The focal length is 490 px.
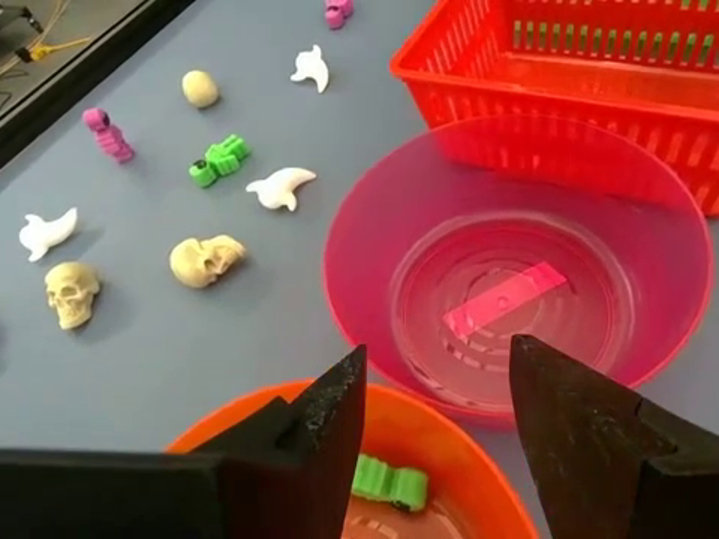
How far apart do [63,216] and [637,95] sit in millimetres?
314

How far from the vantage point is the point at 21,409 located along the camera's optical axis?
22.3 cm

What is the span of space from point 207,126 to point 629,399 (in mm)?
298

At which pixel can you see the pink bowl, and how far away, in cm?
[520, 270], 19.5 cm

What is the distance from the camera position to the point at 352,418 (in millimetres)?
86

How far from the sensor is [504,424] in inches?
5.99

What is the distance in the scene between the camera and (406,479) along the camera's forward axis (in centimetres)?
15.0

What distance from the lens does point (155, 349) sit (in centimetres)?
22.2

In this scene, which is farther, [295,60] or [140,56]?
[140,56]

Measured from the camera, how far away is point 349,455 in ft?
0.274

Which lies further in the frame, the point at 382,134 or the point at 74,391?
the point at 382,134

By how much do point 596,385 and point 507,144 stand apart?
140 millimetres

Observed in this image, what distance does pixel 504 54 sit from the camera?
0.886 ft

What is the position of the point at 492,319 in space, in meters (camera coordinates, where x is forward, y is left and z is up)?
(0.186, -0.052, -0.019)

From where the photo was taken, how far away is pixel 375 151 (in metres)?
0.260

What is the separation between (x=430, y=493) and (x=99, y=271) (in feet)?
0.670

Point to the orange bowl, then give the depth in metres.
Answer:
(499,487), 0.113 metres

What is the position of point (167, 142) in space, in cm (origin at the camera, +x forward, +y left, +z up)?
(31.3, 12.2, 8.0)

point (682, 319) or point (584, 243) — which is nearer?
point (682, 319)
